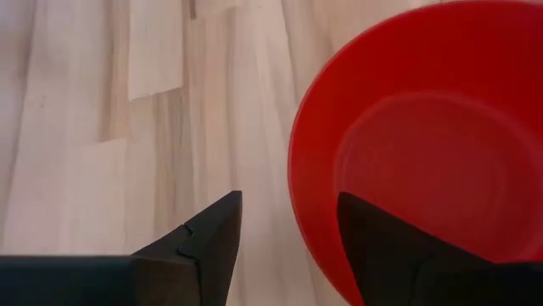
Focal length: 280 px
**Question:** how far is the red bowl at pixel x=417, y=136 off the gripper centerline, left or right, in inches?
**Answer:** 2.4 inches to the right.

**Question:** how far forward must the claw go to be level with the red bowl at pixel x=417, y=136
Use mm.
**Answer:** Still 32 millimetres.

